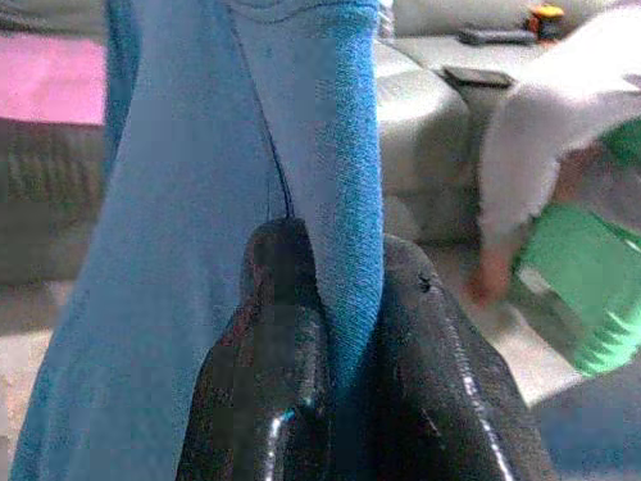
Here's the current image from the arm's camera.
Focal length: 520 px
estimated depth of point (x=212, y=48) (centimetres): 11
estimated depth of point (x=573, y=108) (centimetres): 89
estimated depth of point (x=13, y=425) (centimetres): 83
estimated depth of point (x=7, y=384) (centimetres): 87
